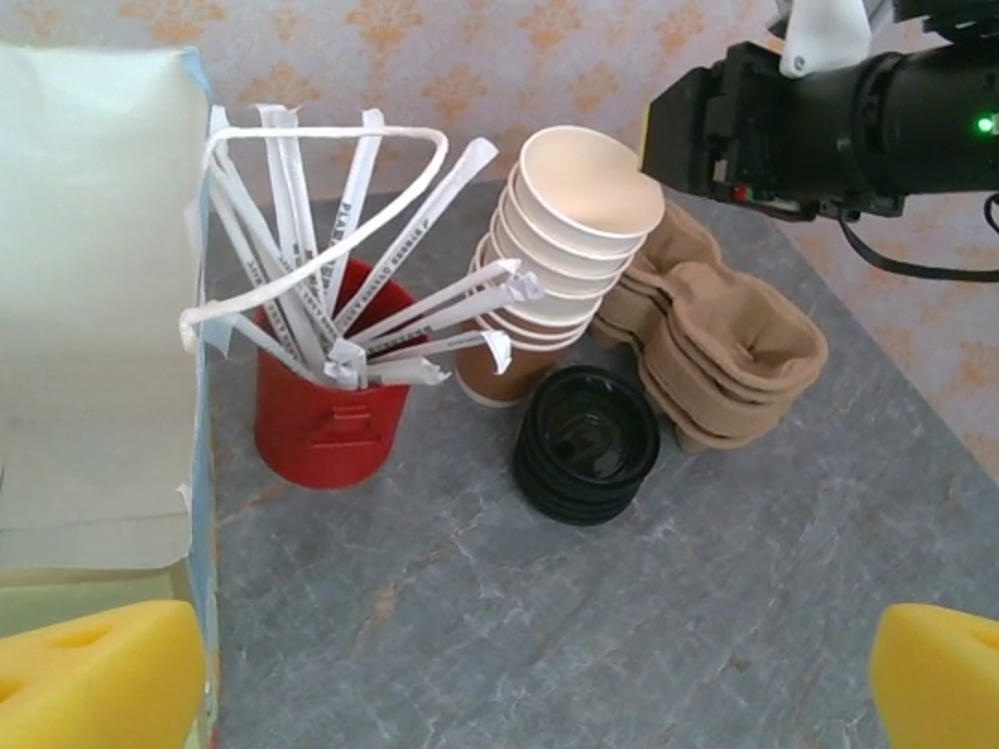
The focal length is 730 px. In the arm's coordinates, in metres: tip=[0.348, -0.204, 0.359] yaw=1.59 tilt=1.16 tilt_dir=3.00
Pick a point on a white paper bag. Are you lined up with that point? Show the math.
White paper bag: at (56, 292)
Where the gripper would land if lowered vertically: below the image
Offset right in the image ≈ -0.170 m
Offset up in the image ≈ 0.213 m
Image right, in the arm's axes = (cos(yaw), sin(yaw)) = (cos(1.59), sin(1.59)) = (-0.019, 1.000)
Image up, in the arm's axes = (-sin(yaw), cos(yaw)) = (-1.000, -0.019)
Move = offset right · image right + offset up · image up = -0.170 · (-0.019, 1.000) + 0.213 · (-1.000, -0.019) = (-0.210, -0.174) m
Goal = tip + move = (0.348, -0.204) + (-0.210, -0.174) = (0.138, -0.378) m
Length of the move = √((-0.210)² + (-0.174)²) = 0.273 m
Lined up (within 0.02 m)? 0.273 ≥ 0.02, so no
